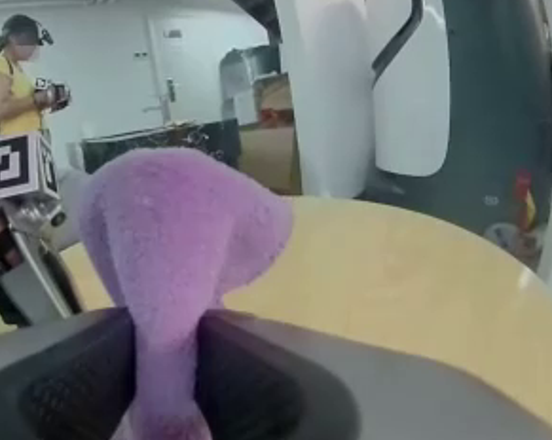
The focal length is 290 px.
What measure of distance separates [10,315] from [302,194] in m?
1.125

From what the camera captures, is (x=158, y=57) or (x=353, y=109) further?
(x=158, y=57)

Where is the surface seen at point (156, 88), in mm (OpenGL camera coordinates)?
(-1379, 1609, -3043)

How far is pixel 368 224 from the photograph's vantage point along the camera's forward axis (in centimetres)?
41.1

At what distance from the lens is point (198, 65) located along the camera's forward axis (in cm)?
341.2

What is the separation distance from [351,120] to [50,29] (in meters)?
3.119

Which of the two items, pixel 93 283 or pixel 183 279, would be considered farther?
pixel 93 283

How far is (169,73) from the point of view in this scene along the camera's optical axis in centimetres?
313.0

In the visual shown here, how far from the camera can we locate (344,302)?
27.3 cm

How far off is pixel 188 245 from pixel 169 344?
0.037 m

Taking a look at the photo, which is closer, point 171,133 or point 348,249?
point 348,249

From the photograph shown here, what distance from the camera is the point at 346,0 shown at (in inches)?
44.53

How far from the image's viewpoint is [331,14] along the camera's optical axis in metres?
1.053

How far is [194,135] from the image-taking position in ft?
3.025

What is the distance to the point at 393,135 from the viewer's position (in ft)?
3.666

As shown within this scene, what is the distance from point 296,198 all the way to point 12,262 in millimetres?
435

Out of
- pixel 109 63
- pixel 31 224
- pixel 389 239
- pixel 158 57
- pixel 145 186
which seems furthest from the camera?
pixel 158 57

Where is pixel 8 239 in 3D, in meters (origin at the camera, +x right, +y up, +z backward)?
(-0.198, -0.025, -0.158)

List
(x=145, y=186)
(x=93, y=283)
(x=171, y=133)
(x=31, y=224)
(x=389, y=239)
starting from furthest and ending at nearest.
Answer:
(x=171, y=133) → (x=389, y=239) → (x=93, y=283) → (x=31, y=224) → (x=145, y=186)

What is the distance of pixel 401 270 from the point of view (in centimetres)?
31.1

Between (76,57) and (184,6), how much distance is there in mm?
1709

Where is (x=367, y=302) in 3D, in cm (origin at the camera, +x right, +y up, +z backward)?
(8.2, -7.3, -27.2)

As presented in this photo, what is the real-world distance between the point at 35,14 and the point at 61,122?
1288 millimetres
